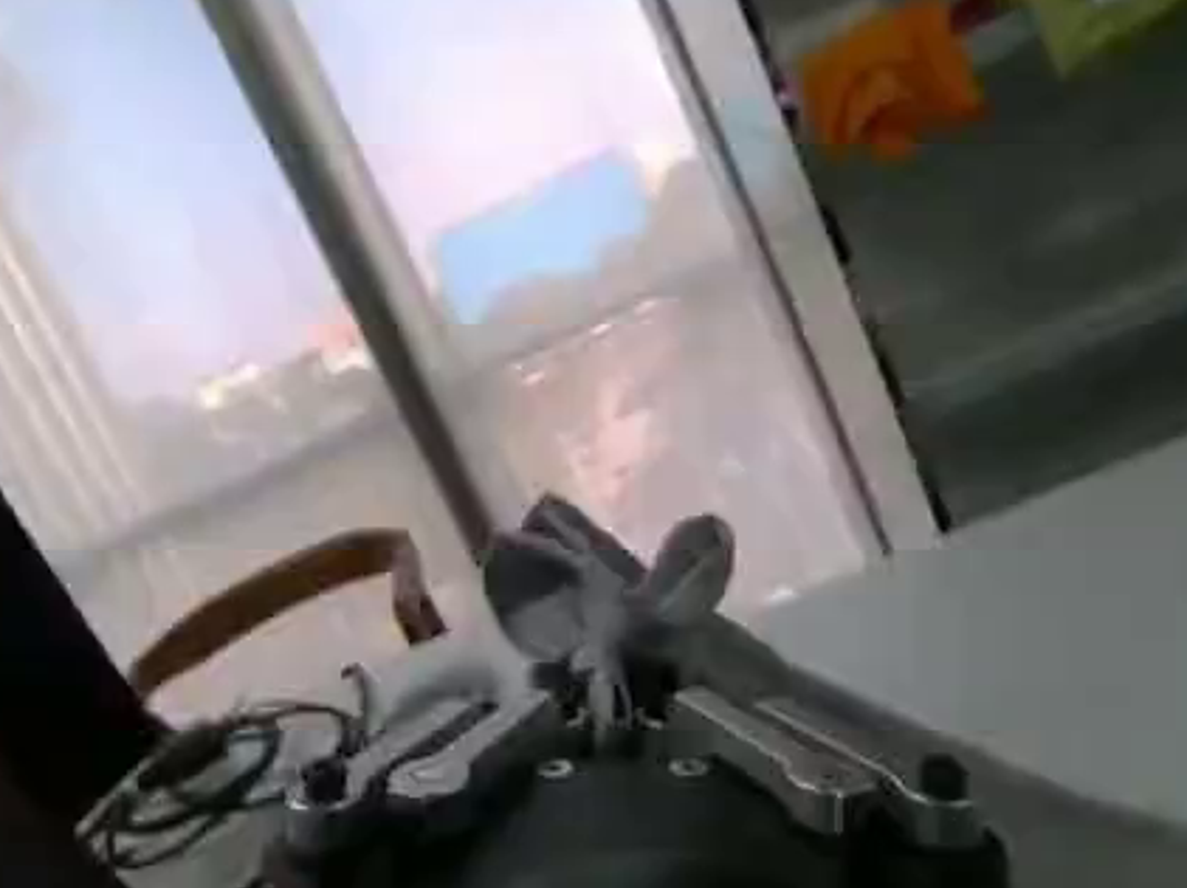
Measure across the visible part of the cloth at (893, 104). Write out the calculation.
Real span ≈ 15.6 cm
Edge pixels: (863, 22), (911, 151)
Span in the image = √((911 − 863)² + (151 − 22)²) = 138 px
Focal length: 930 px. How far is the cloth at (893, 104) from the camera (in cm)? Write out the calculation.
Distance from the camera = focal length × real span / span in the image = 930 × 15.6 / 138 = 105.1 cm
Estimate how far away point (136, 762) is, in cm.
64.8
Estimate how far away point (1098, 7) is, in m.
1.022
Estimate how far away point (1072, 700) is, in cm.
43.2
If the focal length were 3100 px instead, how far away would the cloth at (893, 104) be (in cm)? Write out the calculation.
Distance from the camera = focal length × real span / span in the image = 3100 × 15.6 / 138 = 350.4 cm
